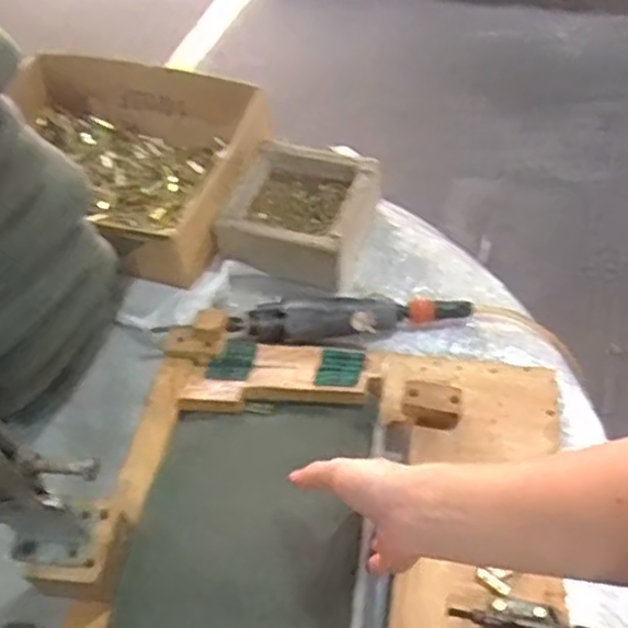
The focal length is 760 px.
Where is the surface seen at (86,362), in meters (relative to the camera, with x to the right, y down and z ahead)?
(-0.258, 0.055, 0.864)

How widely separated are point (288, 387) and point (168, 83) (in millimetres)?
535

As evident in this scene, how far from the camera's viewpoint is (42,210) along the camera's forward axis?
68.9 cm

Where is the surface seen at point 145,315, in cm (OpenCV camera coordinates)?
(-20.4, 0.1, 92.1)

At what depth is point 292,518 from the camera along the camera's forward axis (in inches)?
27.01

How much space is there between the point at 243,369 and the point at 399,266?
256 mm

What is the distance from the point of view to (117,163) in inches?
42.53

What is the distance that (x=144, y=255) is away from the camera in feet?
3.037

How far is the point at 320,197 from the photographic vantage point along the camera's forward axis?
3.309 feet

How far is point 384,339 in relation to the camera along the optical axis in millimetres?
886

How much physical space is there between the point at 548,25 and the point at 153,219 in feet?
6.711

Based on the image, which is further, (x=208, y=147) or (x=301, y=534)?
(x=208, y=147)

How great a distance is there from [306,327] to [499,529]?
1.391ft

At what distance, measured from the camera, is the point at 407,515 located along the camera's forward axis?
541 millimetres

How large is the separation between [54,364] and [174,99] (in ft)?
1.538

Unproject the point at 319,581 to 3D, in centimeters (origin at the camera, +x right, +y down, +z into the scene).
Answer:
(0.5, 22.7, 65.7)

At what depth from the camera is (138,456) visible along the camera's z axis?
2.465 feet

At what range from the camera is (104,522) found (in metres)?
0.654

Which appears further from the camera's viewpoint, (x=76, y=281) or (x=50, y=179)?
(x=76, y=281)

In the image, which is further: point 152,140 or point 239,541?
point 152,140

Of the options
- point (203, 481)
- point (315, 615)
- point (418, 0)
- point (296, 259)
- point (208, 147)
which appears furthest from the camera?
point (418, 0)

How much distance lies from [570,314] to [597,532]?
1.686 metres

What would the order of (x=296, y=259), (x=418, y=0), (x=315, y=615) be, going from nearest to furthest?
(x=315, y=615) → (x=296, y=259) → (x=418, y=0)
